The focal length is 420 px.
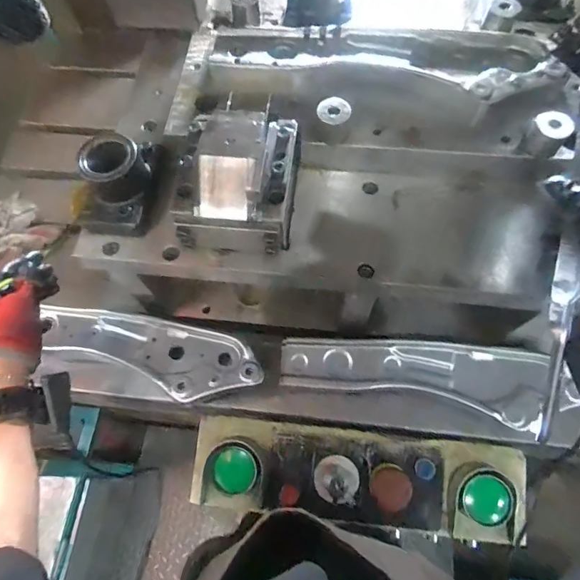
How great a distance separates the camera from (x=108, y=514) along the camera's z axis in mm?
1201

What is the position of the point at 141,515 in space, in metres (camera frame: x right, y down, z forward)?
(-0.437, 0.665, 1.245)

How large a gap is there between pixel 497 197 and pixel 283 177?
285 millimetres

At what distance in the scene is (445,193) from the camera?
56.2cm

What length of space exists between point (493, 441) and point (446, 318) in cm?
19.4

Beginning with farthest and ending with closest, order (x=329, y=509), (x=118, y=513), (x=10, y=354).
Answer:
(x=118, y=513)
(x=329, y=509)
(x=10, y=354)

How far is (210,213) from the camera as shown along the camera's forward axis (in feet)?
1.569

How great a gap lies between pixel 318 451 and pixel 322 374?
0.403 feet

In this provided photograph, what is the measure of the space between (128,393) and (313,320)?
0.317 m

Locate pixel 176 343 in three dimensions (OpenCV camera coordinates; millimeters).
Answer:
(-174, 82, 650)

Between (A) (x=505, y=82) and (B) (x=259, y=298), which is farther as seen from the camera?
(B) (x=259, y=298)

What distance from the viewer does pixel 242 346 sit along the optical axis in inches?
25.10

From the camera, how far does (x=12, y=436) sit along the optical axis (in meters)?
0.444

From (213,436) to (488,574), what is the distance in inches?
18.15

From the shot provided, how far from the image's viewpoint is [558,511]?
574 millimetres

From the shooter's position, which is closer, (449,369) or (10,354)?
(10,354)

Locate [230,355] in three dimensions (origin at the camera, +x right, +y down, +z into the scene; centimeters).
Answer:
(-9.0, 9.8, 63.3)

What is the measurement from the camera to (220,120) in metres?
0.478

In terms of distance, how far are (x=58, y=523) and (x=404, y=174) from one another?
108.6cm

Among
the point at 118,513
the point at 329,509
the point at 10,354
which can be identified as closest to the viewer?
the point at 10,354

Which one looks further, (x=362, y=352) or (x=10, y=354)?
(x=362, y=352)

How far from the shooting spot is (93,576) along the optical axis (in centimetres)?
114.8

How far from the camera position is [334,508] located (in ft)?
2.040
